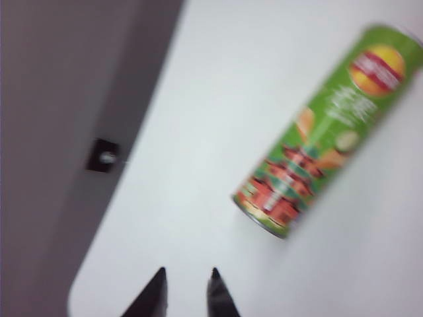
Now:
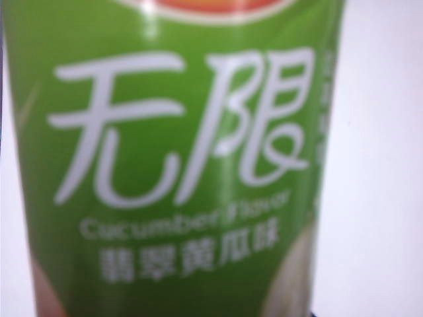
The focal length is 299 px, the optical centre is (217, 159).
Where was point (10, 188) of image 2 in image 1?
[158, 110]
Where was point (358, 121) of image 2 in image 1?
out of view
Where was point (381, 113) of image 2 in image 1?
out of view
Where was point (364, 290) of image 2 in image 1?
out of view
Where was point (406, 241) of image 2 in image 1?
out of view
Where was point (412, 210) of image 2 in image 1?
out of view
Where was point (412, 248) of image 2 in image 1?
out of view
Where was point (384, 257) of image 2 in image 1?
out of view
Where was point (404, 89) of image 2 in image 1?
out of view
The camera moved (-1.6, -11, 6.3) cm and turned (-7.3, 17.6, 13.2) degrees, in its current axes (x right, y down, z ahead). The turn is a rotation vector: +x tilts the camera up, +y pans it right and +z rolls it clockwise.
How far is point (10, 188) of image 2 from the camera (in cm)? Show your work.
Same point in image 1: (158, 110)
Lens distortion: small
Without the rotation = (158, 110) rotated by (7.3, -17.6, -13.2) degrees = (33, 90)
Disparity in y = 90 - 188 = -98 px
Pixels from centre = 90 - 159 = -69 px
Depth = (focal length × move down - pixels from centre × move ahead) / disparity = (299 × (-11) - (-69) × 6.3) / (-98) = (-3289 - (-434.7)) / (-98) = -2854.3 / (-98) = 29.1 cm
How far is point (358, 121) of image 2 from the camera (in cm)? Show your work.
Same point in image 1: out of view, so can't triangulate
Estimated depth ≈ 26.2 cm
